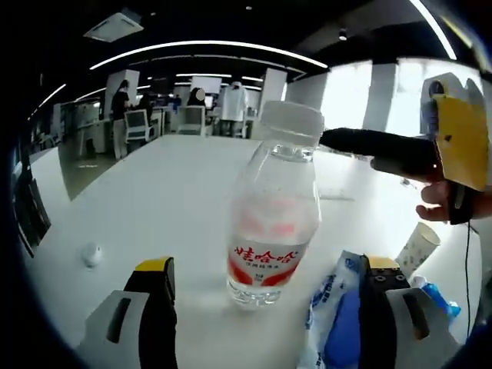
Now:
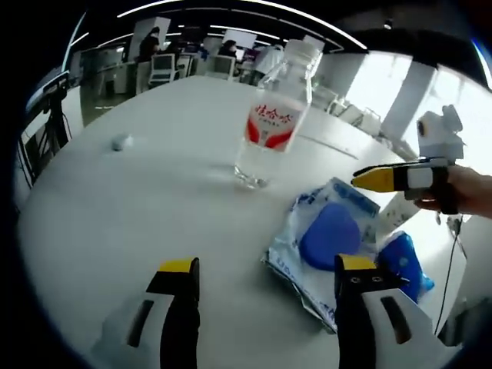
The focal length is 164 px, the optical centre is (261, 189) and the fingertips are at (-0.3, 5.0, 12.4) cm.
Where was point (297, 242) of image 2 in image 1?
[321, 354]
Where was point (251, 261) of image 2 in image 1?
out of view
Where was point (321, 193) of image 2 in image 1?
[335, 282]
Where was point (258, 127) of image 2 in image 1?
[248, 272]
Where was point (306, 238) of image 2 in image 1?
[329, 347]
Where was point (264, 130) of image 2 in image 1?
[256, 274]
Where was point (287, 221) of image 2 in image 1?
[307, 344]
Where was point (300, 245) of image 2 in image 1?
[324, 357]
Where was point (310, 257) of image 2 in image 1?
[337, 365]
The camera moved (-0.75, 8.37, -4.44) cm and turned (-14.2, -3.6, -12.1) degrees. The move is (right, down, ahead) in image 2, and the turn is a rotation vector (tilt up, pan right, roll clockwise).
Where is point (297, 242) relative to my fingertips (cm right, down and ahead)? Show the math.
Match in image 1: (321, 354)
Lens distortion: too large to triangulate
Estimated depth ≈ 15.7 cm
Right of the camera ≈ 3.7 cm
Down from the camera ≈ 5.4 cm
From the fingertips = (right, down, depth) - fingertips = (3.7, 5.4, 15.7) - (-0.3, 5.0, 12.4) = (4.0, 0.4, 3.3) cm
Would closing now pinch that exact spot? no
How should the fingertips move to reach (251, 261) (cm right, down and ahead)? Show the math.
Match in image 1: out of view, so can't triangulate
Estimated depth ≈ 13.8 cm
Right of the camera ≈ -1.0 cm
Down from the camera ≈ 6.6 cm
From the fingertips = (right, down, depth) - fingertips = (-1.0, 6.6, 13.8) - (-0.3, 5.0, 12.4) = (-0.7, 1.6, 1.4) cm
Would closing now pinch that exact spot? maybe
